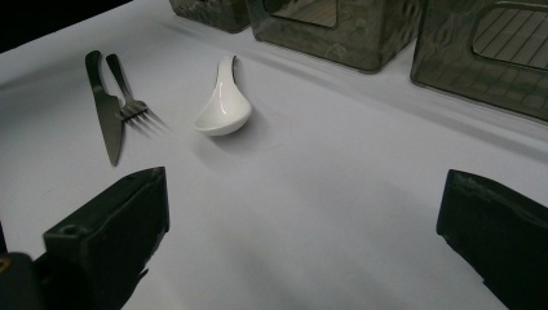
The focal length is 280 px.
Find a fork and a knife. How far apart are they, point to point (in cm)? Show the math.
Fork: at (133, 107), depth ≈ 25.0 cm
Knife: at (107, 103), depth ≈ 26.5 cm
Difference across the image ≈ 3.3 cm
Depth difference = 26.5 - 25.0 = 1.5 cm
Distance = sqrt(difference across the image^2 + depth difference^2) = sqrt(3.3^2 + 1.5^2) = 3.6 cm
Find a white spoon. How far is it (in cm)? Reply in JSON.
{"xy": [225, 113], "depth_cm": 21.5}
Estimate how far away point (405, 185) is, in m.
0.150
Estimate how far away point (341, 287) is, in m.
0.123
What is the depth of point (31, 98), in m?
0.308
